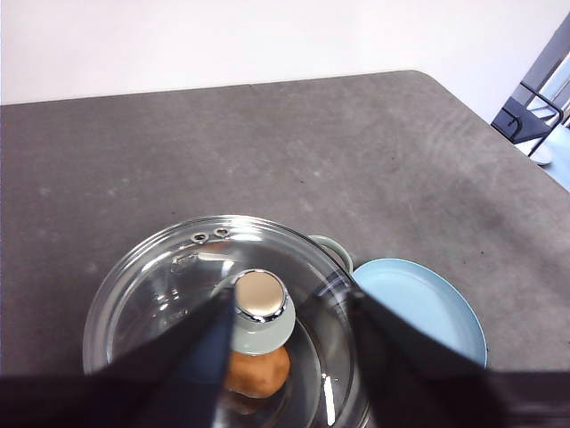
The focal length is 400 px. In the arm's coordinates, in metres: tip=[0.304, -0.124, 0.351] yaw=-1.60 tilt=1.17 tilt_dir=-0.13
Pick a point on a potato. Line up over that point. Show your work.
Potato: pixel (256, 372)
Going straight down, the gripper lands: below the image
Error right in the image ≈ 0.023 m
Error up in the image ≈ 0.079 m
Image right, in the arm's axes = (cos(yaw), sin(yaw)) = (cos(-1.60), sin(-1.60)) = (-0.029, -1.000)
Image up, in the arm's axes = (-sin(yaw), cos(yaw)) = (1.000, -0.029)
Move = error right × image right + error up × image up = 0.023 × (-0.029, -1.000) + 0.079 × (1.000, -0.029) = (0.078, -0.025) m
Goal = tip + move = (0.304, -0.124) + (0.078, -0.025) = (0.382, -0.149) m
Length of the move = √(0.078² + (-0.025)²) = 0.082 m
Lined up before moving (within 0.02 m)? 0.082 ≥ 0.02, so no
